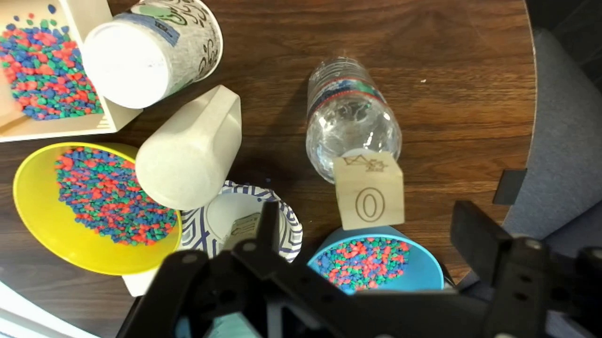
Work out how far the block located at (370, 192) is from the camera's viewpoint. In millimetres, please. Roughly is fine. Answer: 159
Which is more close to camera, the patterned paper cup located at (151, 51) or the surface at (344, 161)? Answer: surface at (344, 161)
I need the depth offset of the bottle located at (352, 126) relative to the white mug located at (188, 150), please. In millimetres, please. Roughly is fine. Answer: -79
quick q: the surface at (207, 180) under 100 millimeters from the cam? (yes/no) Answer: no
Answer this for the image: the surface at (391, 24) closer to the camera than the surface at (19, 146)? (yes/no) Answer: yes
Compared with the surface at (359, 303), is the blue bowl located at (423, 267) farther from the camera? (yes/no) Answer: yes
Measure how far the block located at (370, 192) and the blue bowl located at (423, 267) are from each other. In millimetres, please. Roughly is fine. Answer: 322
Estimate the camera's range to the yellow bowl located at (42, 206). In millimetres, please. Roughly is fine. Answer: 387
